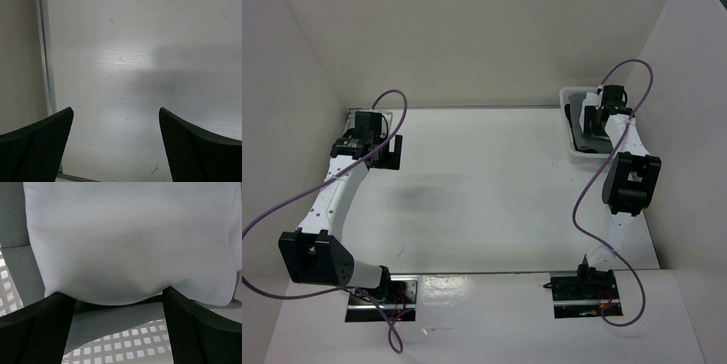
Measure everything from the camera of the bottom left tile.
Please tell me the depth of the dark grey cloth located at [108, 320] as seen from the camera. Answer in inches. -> 6.1 inches
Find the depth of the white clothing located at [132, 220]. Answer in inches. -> 4.7 inches
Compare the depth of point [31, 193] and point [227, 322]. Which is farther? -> point [31, 193]
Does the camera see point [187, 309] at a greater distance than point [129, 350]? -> nope
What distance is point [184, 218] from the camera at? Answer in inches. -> 5.0 inches
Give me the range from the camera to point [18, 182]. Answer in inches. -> 4.7 inches
